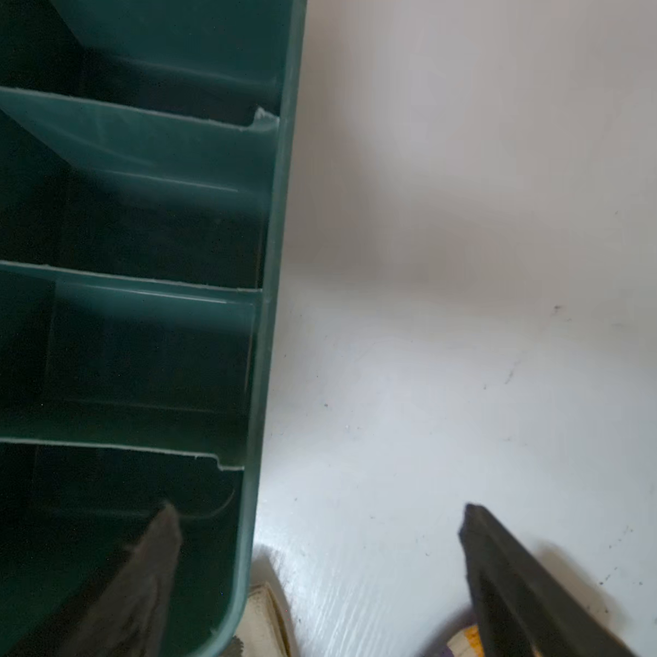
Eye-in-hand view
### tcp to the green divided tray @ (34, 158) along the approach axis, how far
About 12.2cm

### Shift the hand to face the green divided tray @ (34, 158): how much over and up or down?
Left 12.8cm / up 7.4cm

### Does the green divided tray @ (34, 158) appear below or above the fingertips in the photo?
Above

